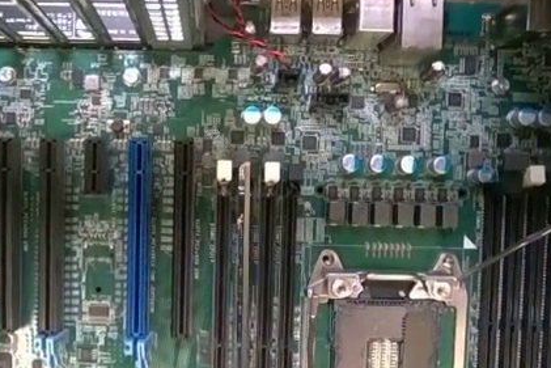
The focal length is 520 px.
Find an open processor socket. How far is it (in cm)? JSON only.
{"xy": [385, 355], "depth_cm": 24.2}
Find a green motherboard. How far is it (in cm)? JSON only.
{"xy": [98, 288], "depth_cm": 24.4}
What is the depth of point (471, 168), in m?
0.238
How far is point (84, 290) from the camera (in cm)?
24.5
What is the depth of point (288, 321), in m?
0.240
